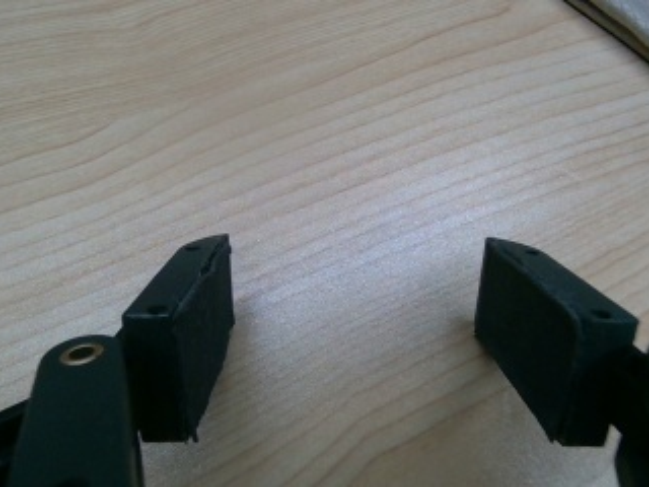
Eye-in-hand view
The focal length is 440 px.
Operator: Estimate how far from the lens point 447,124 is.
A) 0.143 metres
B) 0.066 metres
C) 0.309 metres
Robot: A
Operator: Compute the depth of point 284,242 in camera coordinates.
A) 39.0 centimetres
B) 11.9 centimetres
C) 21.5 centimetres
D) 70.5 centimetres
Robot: B
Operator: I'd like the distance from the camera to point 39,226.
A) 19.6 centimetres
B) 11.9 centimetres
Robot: B
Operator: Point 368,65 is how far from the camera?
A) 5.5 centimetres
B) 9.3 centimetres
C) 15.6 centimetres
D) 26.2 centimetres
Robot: C
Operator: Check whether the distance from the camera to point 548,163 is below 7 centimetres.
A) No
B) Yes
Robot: A
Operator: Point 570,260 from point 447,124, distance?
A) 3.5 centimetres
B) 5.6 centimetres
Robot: B
